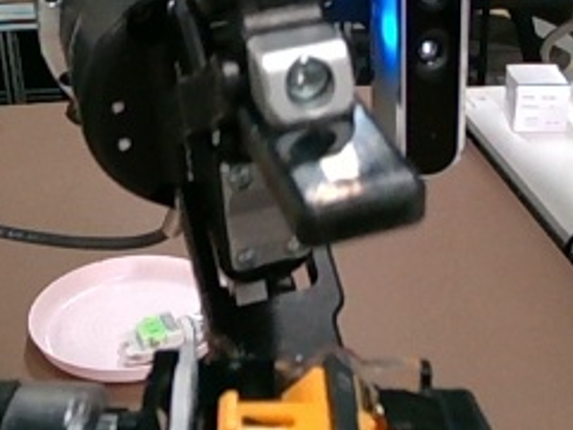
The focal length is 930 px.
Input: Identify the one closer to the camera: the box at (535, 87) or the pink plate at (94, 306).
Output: The nearer one is the pink plate.
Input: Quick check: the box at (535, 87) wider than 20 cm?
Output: no
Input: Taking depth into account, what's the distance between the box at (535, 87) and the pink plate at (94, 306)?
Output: Roughly 73.9 cm.
